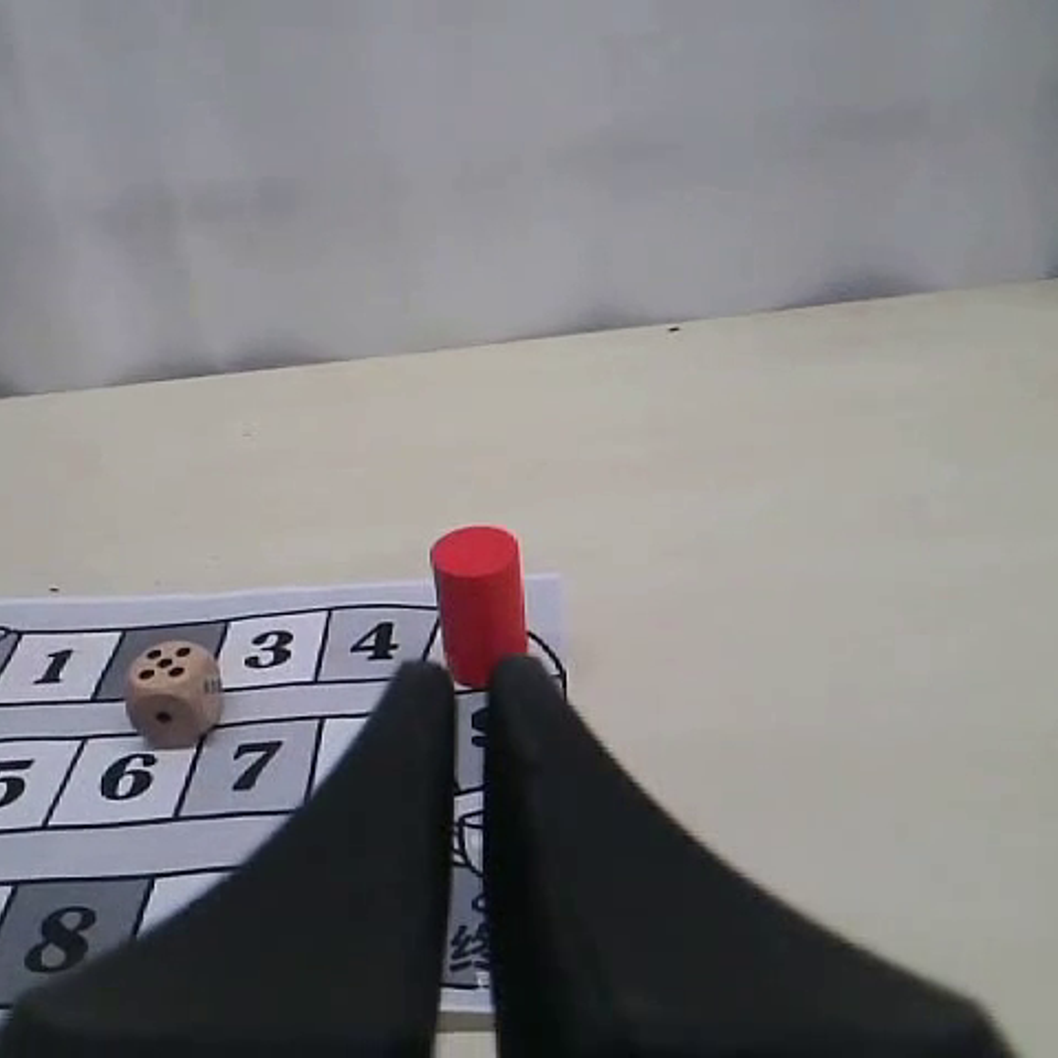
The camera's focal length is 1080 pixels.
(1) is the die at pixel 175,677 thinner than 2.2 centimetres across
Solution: No.
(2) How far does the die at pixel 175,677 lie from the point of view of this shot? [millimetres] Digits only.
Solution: 407
